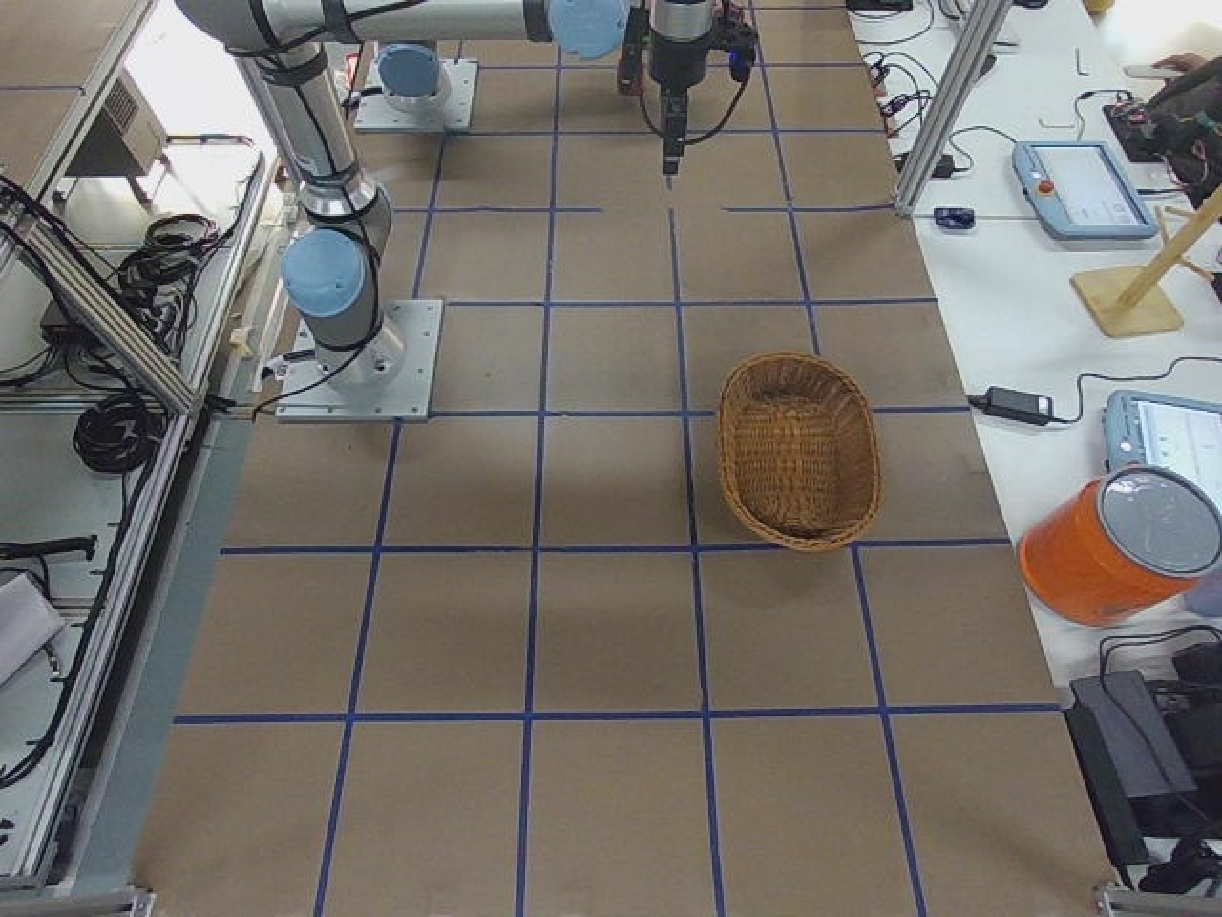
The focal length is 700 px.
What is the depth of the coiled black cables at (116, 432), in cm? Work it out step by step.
Edges: (98, 469), (135, 395)
Real size ≈ 21.4 cm
Size in the image = sqrt((135 - 98)^2 + (469 - 395)^2) = 83 px
Distance from the camera = focal length * real size / size in the image = 700 * 21.4 / 83 = 180.5 cm
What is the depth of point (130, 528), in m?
1.783
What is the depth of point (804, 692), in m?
0.958
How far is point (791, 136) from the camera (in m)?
1.530
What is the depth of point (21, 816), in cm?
147.4
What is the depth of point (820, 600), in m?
1.025
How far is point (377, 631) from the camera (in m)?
1.005
